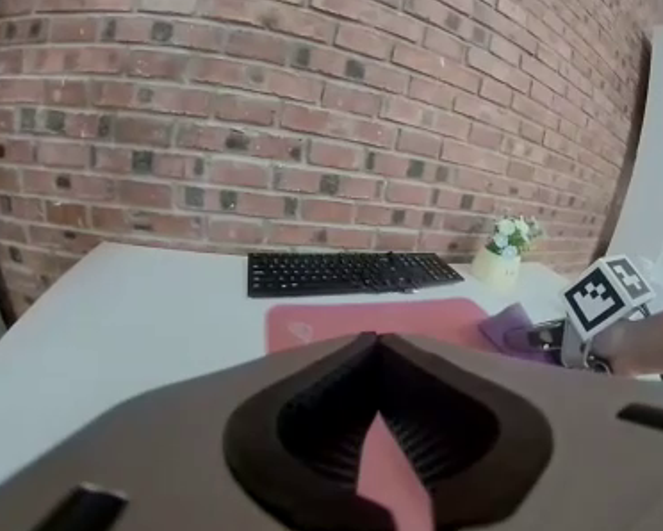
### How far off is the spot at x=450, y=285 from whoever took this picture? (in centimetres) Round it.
56cm.

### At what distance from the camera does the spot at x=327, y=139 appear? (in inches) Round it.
19in.

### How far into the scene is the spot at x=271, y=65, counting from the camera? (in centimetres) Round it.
39cm.

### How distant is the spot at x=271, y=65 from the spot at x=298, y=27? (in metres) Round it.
0.09m.

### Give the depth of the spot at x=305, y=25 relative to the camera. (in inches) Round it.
14in.

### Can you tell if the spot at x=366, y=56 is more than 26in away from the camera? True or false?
False.

